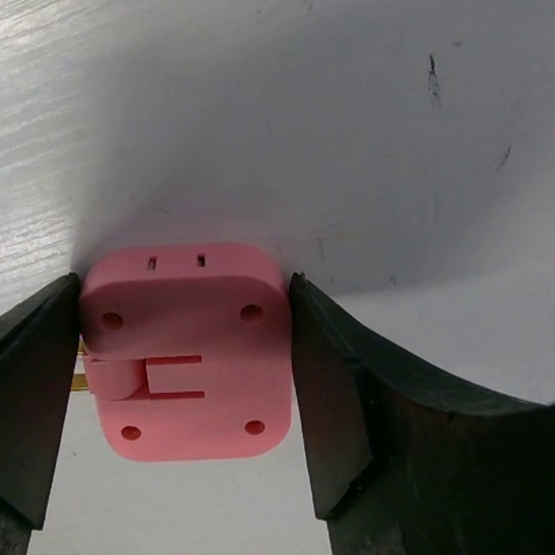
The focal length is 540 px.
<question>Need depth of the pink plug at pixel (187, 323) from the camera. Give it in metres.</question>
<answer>Looks like 0.136m.</answer>
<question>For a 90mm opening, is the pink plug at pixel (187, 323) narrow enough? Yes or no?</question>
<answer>Yes.</answer>
